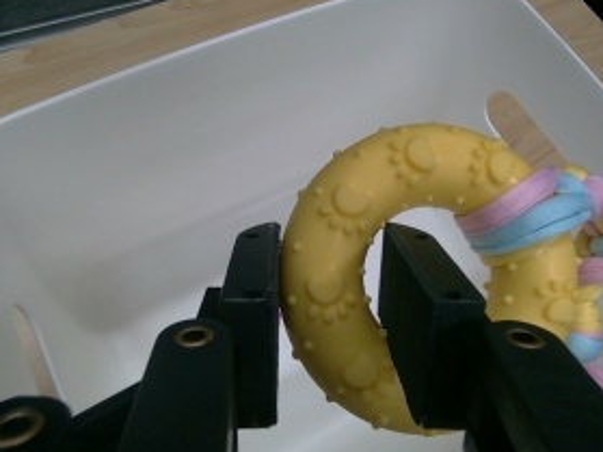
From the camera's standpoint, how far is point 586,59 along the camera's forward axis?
0.426 metres

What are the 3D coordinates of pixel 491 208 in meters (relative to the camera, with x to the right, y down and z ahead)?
(0.035, -0.003, 0.089)

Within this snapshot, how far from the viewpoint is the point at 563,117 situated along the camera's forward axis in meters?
0.227

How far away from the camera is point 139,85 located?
17.8cm

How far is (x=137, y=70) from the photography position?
0.172 metres

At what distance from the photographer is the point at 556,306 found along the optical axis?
8.9 centimetres

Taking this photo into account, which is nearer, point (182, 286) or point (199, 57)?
point (199, 57)

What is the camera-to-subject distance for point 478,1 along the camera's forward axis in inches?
9.08

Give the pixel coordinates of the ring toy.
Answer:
(344, 312)

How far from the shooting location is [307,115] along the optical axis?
0.263 m

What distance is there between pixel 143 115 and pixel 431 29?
0.153 meters

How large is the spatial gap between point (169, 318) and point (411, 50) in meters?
0.206

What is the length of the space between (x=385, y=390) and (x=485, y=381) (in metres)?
0.022

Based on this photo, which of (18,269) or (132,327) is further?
(132,327)

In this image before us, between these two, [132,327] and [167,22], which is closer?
[132,327]

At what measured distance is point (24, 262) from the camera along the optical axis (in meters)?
0.201

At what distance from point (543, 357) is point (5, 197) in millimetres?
188

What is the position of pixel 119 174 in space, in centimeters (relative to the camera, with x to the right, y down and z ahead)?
(-8.5, -2.4, 21.6)
